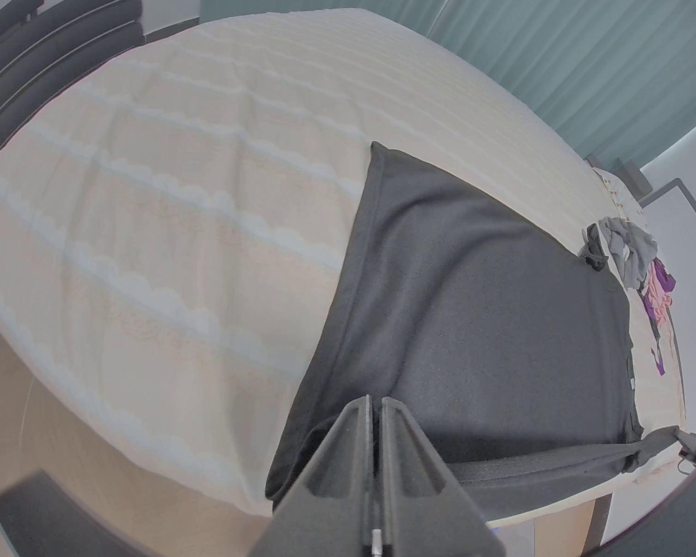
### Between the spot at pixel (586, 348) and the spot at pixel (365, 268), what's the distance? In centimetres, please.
Approx. 32.9 centimetres

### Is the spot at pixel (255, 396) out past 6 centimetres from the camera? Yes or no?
Yes

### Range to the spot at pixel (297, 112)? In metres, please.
Approx. 0.236 metres

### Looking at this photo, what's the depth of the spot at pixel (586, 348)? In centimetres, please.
Approx. 22.7 centimetres

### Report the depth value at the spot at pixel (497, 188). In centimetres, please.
Approx. 30.0 centimetres

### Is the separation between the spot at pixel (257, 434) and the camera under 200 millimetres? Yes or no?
Yes

